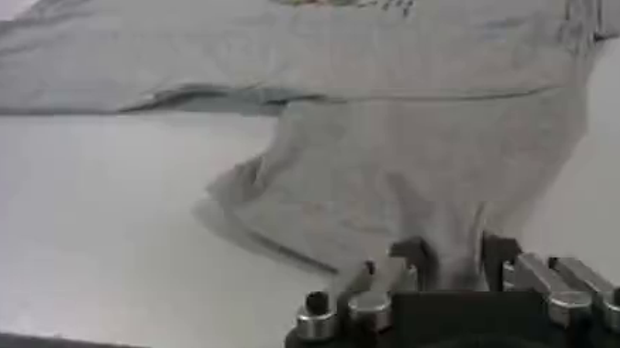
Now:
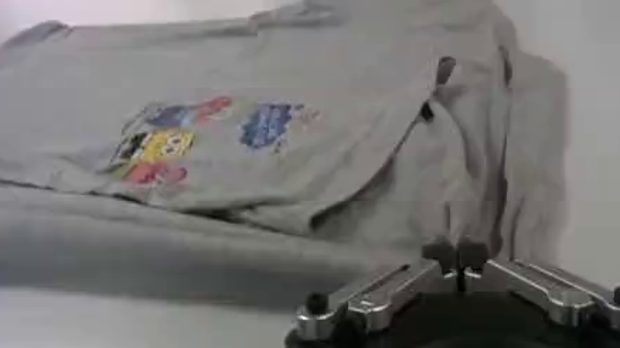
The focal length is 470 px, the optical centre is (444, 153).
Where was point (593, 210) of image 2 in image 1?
[604, 139]
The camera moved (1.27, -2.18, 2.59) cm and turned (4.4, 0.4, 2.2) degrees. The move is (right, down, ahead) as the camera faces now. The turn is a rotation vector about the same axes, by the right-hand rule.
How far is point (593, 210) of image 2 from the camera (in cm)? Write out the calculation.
Match in image 1: (604, 139)
Lens distortion: small
Corrected for the turn = (604, 139) rotated by (-4.4, -0.4, -2.2) degrees = (600, 169)
Shift in y = 169 - 210 = -41 px
Pixels from centre = 169 - 153 = 16 px
Depth = (focal length * move down - pixels from centre * move ahead) / shift = (470 * (-2.18) - 16 * 2.59) / (-41) = (-1024.6 - 41.44) / (-41) = -1066.04 / (-41) = 26.0 cm
